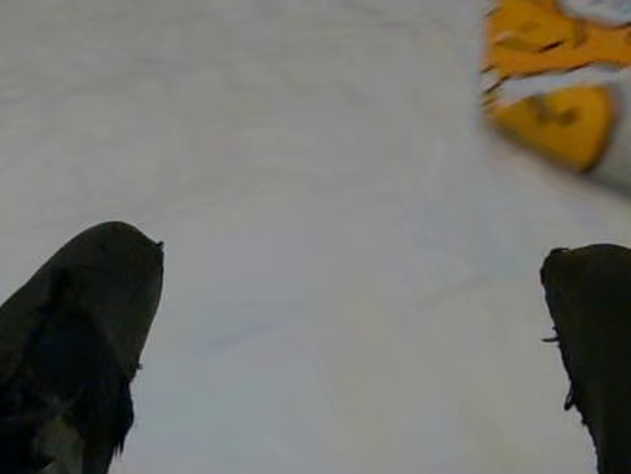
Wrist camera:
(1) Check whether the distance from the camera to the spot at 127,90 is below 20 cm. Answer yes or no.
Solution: no
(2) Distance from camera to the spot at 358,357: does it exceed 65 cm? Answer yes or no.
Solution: no
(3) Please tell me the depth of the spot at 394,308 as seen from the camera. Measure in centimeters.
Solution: about 29 cm
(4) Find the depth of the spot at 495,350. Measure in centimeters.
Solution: about 27 cm
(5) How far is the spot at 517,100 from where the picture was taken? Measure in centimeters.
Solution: about 41 cm
